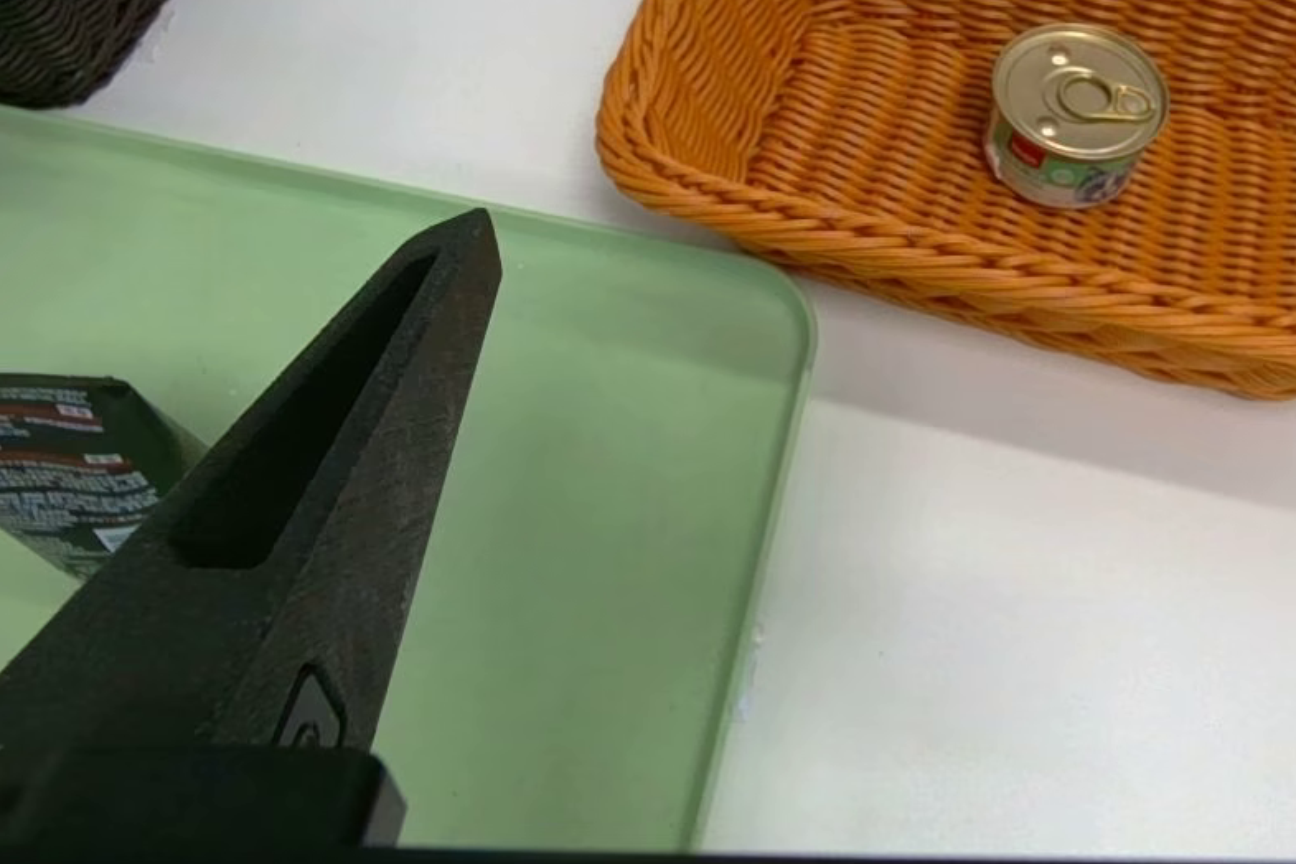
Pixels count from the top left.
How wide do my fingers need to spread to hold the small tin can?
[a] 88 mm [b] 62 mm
b
